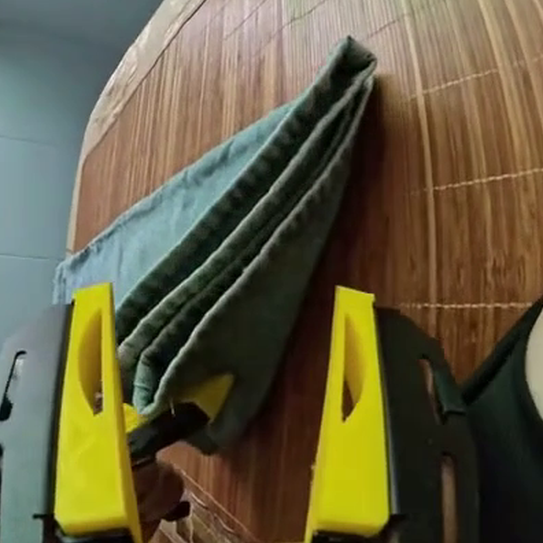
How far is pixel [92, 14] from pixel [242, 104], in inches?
63.7
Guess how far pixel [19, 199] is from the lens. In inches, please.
57.5
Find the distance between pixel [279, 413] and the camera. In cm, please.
23.9
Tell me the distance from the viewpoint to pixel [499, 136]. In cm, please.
15.0
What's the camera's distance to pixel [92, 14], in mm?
1357
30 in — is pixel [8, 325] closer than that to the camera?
No.
